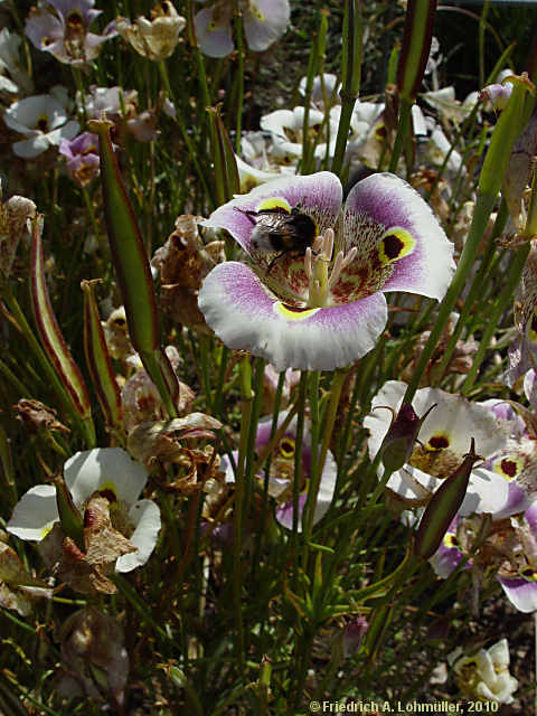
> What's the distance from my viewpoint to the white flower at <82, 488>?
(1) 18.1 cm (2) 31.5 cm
2
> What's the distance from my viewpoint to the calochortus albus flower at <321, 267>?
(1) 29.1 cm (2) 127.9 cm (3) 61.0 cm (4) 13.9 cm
1
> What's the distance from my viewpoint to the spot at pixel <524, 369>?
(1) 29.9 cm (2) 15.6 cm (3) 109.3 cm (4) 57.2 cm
1
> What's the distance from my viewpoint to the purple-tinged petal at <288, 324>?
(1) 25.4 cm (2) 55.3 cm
1
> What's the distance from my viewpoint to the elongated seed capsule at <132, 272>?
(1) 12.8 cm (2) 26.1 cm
2
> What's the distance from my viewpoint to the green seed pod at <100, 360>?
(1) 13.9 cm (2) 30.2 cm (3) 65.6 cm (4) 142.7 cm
2
